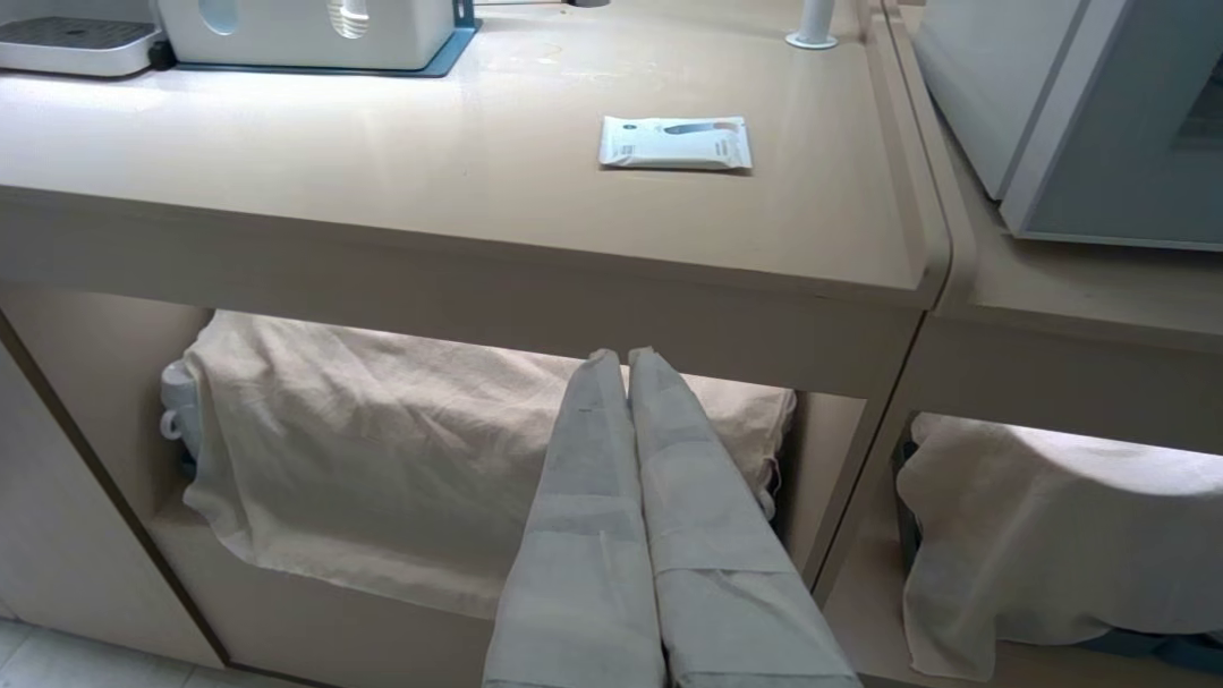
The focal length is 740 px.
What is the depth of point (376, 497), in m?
0.926
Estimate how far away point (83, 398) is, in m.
0.844
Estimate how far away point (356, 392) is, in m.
0.898
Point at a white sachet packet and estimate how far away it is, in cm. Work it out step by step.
Location: (644, 143)
Edge pixels: (601, 143), (748, 143)
Size in the image = 748 - 601 = 147 px
Actual size ≈ 12.4 cm
Distance from the camera = focal length * actual size / size in the image = 740 * 12.4 / 147 = 62.4 cm
